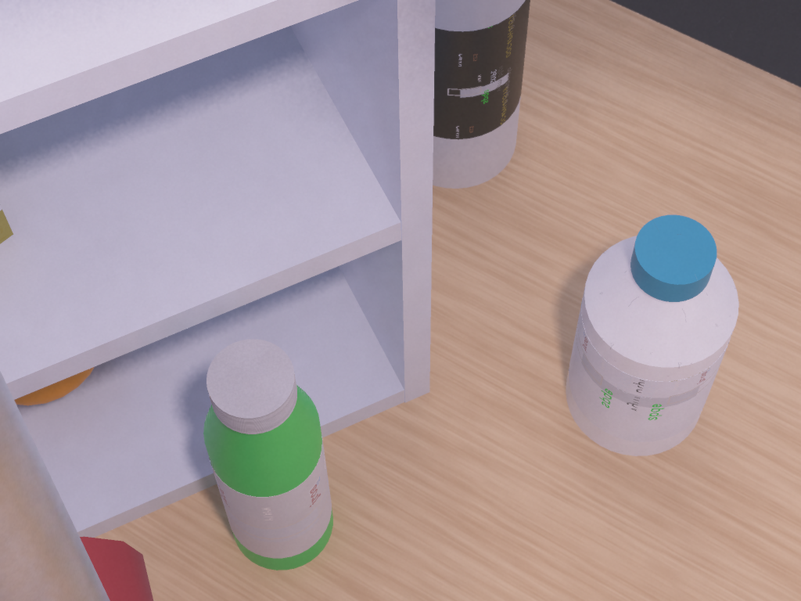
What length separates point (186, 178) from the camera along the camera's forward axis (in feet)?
1.739

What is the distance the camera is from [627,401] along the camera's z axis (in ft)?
1.942

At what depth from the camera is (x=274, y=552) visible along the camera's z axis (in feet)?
1.941

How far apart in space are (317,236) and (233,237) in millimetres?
29

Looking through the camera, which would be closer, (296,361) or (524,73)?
(296,361)

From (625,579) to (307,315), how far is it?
0.178m

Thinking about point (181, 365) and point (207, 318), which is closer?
point (207, 318)

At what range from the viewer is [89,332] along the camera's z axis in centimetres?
50.0

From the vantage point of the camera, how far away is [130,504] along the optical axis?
61.3 centimetres

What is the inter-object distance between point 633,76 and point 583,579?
26.1 centimetres

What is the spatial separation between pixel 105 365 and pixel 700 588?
26.9 centimetres

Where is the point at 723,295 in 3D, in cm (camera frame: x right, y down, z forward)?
(12.3, -0.2, 56.4)

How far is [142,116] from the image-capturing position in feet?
1.784

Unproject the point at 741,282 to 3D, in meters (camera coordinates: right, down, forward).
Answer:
(0.156, -0.008, 0.676)

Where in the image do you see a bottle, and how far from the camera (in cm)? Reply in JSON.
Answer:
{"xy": [651, 337], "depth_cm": 55.6}

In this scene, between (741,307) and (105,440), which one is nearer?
(105,440)

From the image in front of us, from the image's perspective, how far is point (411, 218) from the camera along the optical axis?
1.707 feet

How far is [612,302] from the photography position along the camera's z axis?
0.562 metres
